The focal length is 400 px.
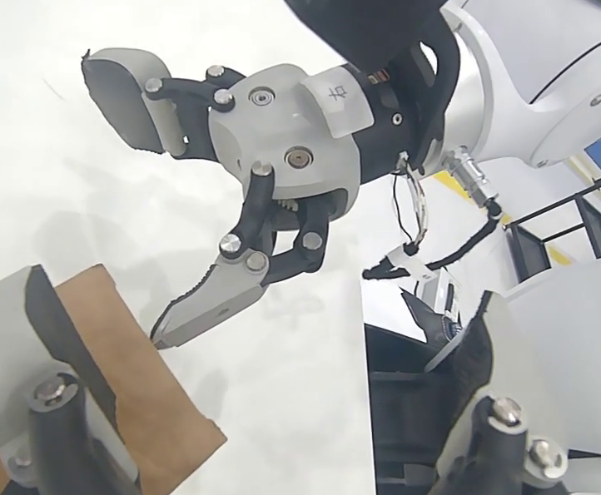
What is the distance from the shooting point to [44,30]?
28.3cm

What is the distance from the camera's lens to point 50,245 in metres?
0.225

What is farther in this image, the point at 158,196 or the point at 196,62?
the point at 196,62

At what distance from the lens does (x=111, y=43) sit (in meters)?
0.319

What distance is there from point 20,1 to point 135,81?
19.0 centimetres

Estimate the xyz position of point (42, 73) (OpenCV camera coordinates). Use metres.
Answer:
(-0.177, -0.120, 0.268)

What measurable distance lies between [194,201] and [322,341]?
158 millimetres

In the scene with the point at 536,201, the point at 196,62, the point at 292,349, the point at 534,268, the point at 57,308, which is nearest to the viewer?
the point at 57,308

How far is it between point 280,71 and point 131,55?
68 mm

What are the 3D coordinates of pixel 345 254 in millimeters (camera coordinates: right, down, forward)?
(46, 7, 412)

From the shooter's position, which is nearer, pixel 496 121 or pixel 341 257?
pixel 496 121

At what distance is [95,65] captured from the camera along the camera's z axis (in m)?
0.179

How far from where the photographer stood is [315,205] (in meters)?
0.168

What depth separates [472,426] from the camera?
0.079 metres

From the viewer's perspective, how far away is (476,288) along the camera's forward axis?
1841mm

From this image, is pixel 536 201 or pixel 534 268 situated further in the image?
pixel 536 201

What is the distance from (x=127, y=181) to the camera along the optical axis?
278 millimetres

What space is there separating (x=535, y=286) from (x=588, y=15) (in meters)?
0.325

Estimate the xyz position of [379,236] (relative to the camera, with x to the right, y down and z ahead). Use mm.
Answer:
(300, -40, 1546)

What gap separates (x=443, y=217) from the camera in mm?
1923

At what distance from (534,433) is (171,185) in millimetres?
279

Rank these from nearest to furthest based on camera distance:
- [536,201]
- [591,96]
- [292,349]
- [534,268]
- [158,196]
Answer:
1. [591,96]
2. [158,196]
3. [292,349]
4. [534,268]
5. [536,201]

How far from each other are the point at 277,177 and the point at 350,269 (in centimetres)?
25.4
